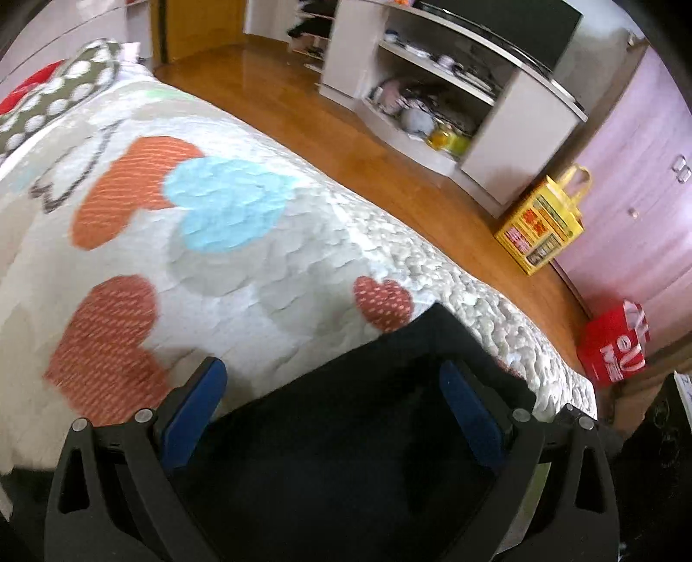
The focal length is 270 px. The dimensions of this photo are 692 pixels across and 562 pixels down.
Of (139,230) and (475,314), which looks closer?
(139,230)

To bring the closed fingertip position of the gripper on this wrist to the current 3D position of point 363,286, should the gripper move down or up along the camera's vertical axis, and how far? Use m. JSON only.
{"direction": "up", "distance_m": 0.033}

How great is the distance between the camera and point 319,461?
100 millimetres

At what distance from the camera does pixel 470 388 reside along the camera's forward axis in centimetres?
8.3

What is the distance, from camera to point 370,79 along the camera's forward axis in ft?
3.52

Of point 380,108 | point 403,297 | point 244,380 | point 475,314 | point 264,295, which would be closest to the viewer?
point 244,380

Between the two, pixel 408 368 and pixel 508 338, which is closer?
pixel 408 368

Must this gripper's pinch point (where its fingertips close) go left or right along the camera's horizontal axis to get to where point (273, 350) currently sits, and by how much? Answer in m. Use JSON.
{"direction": "left", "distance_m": 0.030}

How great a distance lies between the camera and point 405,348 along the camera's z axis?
0.428 feet

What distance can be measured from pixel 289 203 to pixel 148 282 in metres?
0.11

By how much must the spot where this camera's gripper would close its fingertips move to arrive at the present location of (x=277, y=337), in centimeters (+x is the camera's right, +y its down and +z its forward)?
(-2.8, -0.7, 0.1)

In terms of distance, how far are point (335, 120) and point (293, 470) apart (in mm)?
1429

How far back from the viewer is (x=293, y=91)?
1307 millimetres

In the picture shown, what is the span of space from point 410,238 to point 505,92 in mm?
970

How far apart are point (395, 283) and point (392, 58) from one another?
1.42 meters

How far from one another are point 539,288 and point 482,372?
1136 millimetres

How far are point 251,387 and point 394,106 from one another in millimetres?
1350

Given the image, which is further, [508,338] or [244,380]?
[508,338]

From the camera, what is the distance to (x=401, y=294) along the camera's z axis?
17.0cm

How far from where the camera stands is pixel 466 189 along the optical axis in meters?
1.07

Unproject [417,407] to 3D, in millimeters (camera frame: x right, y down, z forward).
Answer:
(42, 61, 117)

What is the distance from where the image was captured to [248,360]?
0.12m

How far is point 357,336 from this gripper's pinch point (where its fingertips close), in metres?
0.02

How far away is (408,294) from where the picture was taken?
0.571 ft

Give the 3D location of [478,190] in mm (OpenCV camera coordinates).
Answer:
(657, -417, 1023)

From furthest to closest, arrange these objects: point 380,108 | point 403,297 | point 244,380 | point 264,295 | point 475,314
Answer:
point 380,108 → point 475,314 → point 403,297 → point 264,295 → point 244,380

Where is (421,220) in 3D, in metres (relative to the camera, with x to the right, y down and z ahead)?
(0.327, -0.234, 0.938)
